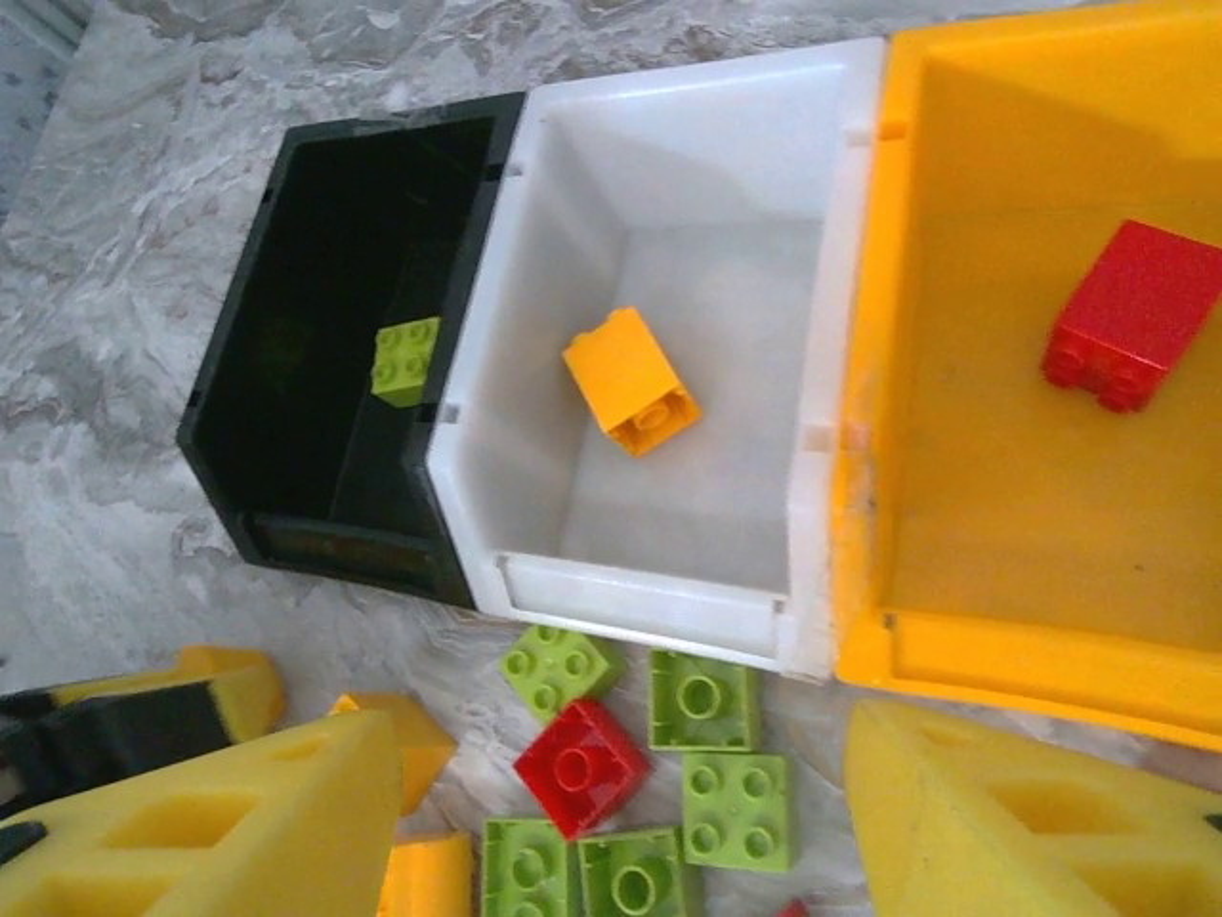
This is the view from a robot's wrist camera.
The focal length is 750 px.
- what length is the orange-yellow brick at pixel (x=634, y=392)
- 0.049 m
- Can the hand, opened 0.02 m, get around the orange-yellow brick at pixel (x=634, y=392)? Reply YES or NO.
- NO
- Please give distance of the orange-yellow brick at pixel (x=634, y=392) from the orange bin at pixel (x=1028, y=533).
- 0.133 m
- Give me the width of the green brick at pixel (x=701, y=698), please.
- 0.033 m
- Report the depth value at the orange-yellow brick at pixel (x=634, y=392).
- 0.260 m
